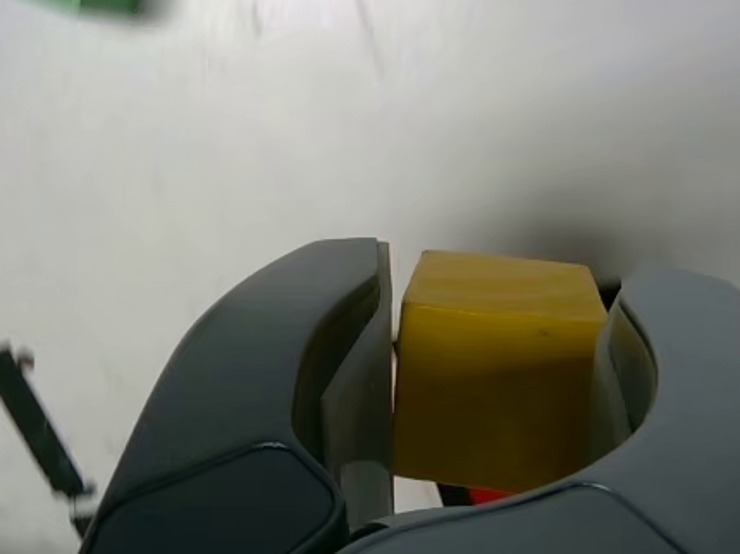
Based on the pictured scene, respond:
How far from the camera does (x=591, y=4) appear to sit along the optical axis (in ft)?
0.73

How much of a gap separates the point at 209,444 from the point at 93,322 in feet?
0.78

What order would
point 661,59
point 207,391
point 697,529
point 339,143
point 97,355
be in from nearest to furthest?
point 697,529
point 207,391
point 661,59
point 339,143
point 97,355

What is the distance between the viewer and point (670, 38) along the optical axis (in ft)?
0.73

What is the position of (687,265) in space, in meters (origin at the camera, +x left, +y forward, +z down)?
(-0.116, 0.246, -0.004)

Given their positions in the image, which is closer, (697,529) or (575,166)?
(697,529)

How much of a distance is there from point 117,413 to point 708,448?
0.937ft

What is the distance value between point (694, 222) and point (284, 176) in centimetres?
14.9

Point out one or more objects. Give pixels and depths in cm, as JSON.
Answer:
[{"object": "yellow cube", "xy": [493, 369], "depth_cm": 11.1}]

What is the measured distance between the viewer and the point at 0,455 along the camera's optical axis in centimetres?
32.3

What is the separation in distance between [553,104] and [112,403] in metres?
0.23

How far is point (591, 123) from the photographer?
0.771 ft

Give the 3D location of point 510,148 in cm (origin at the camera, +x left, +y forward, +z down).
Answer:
(-5.0, 24.2, -4.5)

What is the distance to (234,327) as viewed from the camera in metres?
0.10

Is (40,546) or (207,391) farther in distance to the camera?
(40,546)

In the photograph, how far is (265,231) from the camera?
26.5cm

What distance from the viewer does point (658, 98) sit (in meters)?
0.23

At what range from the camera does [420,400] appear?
115 millimetres
